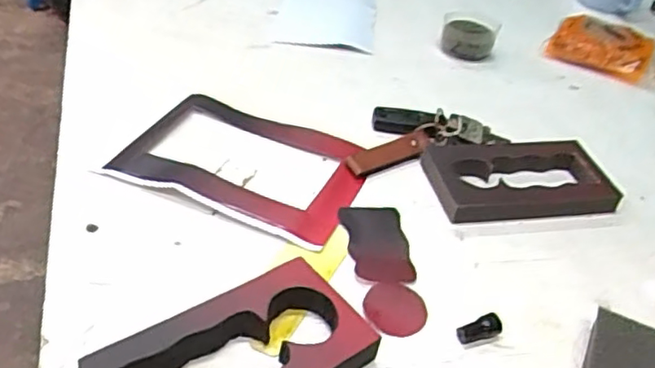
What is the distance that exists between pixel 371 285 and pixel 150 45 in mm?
416

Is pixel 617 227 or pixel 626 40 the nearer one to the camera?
pixel 617 227

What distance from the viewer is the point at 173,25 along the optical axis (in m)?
0.729

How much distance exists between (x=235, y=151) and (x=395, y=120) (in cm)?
15.0

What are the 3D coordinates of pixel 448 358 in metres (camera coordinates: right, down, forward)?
(0.074, 0.108, 0.389)

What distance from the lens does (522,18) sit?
785mm

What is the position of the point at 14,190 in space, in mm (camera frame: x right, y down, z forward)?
(-764, 17, 1540)

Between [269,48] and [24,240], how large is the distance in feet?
3.169

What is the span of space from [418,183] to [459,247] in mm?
71

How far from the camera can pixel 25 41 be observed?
226.6 centimetres

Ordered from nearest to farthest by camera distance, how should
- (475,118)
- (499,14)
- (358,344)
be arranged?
(358,344) < (475,118) < (499,14)

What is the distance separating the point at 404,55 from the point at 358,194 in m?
0.251

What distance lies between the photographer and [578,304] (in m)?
0.434

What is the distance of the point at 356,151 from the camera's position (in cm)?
54.2

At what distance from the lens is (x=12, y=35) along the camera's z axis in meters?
2.304

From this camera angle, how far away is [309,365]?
34.8cm

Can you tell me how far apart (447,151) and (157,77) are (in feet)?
0.988

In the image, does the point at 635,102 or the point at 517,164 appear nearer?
the point at 517,164

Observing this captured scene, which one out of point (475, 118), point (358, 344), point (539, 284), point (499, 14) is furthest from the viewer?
point (499, 14)

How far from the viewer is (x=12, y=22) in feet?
7.709

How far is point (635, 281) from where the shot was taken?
0.459 metres

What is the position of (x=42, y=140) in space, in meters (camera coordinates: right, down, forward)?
(-0.761, -0.116, 1.687)
